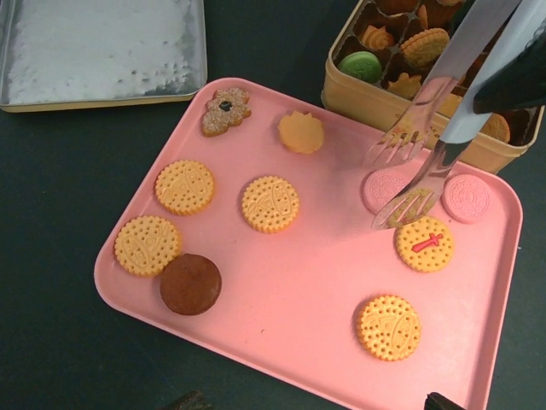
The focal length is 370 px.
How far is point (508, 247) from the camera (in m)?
0.311
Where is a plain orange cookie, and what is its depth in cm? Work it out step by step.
Position in the image: (388, 322)
Opposite edges: (389, 295), (389, 360)
Size in the image = 360 - 295 = 65 px
Actual size ~ 4.6 cm
Distance = focal length * actual size / size in the image = 370 * 4.6 / 65 = 26.2 cm
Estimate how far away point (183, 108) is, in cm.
33.9
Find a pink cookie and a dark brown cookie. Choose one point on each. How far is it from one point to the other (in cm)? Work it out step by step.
Pink cookie: at (467, 196), depth ~ 32.2 cm
Dark brown cookie: at (190, 286), depth ~ 26.8 cm
Offset in the image plane ~ 23.2 cm
Depth offset = 32.2 - 26.8 = 5.4 cm
Straight-line distance = sqrt(offset in the image plane**2 + depth offset**2) = sqrt(23.2**2 + 5.4**2) = 23.8 cm
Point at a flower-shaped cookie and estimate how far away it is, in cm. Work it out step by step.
Position in the image: (228, 110)
Opposite edges: (204, 115), (248, 107)
Size in the image = sqrt((248 - 204)**2 + (115 - 107)**2) = 45 px
Actual size ~ 3.9 cm
Distance = focal length * actual size / size in the image = 370 * 3.9 / 45 = 32.1 cm
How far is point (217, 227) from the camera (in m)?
0.300
